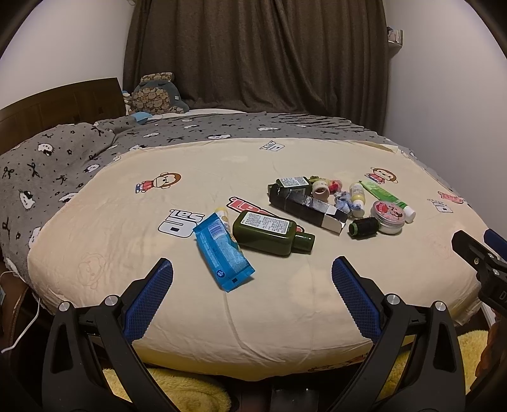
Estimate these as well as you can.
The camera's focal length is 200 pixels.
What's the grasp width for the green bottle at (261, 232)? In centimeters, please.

4.9 centimeters

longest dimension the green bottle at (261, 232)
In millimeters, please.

107 millimeters

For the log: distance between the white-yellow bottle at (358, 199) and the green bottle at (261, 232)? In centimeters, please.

20.1 centimeters

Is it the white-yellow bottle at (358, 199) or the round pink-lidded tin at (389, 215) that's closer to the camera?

The round pink-lidded tin

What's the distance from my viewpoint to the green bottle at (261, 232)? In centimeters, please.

24.1 centimeters

